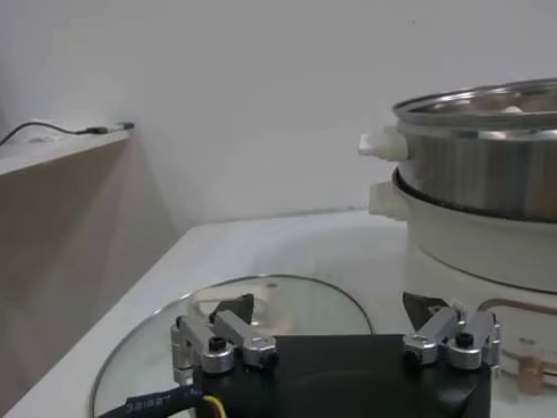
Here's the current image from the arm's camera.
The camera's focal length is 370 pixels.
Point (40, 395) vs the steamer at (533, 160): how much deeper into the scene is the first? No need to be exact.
Looks like 15 centimeters.
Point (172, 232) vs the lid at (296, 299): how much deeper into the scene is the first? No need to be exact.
Looks like 35 centimeters.
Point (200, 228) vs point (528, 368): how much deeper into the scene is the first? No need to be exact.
Looks like 50 centimeters.
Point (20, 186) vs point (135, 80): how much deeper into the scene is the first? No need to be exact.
Looks like 12 centimeters.
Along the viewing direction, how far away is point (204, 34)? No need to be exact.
Estimated at 68 centimeters.
